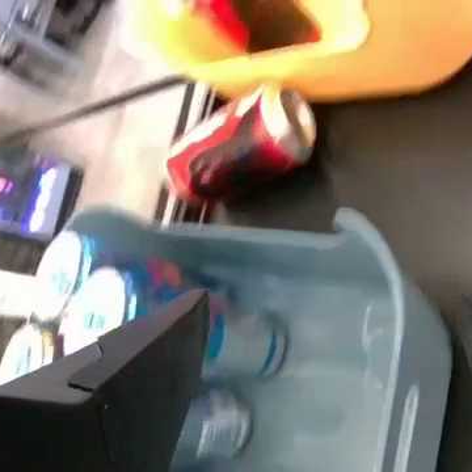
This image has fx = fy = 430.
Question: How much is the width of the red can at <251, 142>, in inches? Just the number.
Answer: 2.5

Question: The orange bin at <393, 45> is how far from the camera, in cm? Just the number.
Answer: 26.1

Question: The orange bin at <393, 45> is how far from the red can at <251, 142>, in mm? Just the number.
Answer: 116

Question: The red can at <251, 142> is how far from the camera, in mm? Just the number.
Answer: 310

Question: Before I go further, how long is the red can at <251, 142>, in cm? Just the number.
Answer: 12.8

